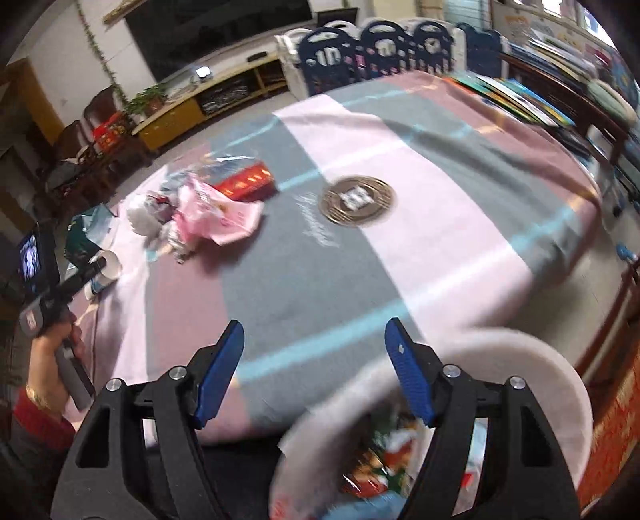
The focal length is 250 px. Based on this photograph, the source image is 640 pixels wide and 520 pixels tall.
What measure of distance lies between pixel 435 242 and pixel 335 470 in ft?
0.727

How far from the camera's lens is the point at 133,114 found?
1498 millimetres

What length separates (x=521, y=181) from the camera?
217mm

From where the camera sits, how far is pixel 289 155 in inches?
13.84

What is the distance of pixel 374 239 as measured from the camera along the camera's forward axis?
235mm

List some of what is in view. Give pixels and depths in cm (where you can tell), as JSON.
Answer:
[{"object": "round emblem", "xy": [358, 200], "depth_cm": 26.8}, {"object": "red box", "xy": [248, 182], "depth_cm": 30.3}, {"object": "white trash bin", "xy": [532, 360]}]

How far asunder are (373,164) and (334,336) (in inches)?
8.65

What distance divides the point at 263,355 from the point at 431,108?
0.470 meters

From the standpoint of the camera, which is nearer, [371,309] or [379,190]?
[371,309]

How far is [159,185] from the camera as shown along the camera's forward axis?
435 millimetres

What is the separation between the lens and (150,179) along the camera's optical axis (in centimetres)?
46.8

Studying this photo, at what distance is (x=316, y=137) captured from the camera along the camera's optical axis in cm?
36.5

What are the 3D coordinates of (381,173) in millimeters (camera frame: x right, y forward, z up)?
(79, 283, 105)

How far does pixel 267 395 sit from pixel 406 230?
0.649ft

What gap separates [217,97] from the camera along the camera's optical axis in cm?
171.0

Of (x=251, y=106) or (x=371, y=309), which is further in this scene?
(x=251, y=106)

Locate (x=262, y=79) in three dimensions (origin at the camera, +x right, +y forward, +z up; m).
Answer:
(-0.492, 1.739, 1.612)

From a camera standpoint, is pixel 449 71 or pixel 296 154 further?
pixel 449 71
